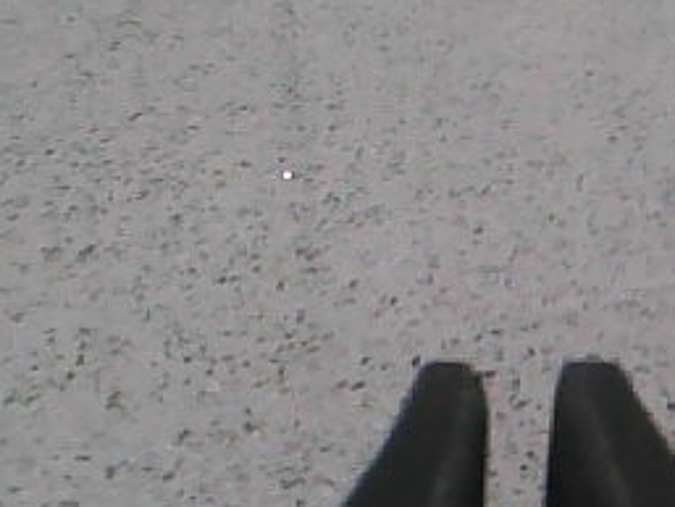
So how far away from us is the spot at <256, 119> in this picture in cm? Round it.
36
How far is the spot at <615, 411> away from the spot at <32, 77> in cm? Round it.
32
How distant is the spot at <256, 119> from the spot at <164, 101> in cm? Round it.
3
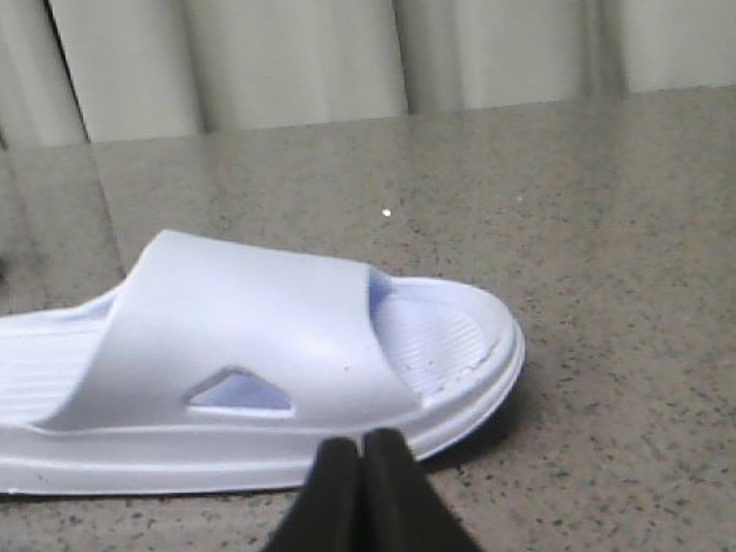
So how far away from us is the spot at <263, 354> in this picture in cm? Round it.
23
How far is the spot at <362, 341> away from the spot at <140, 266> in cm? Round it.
7
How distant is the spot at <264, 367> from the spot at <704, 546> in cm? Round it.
12
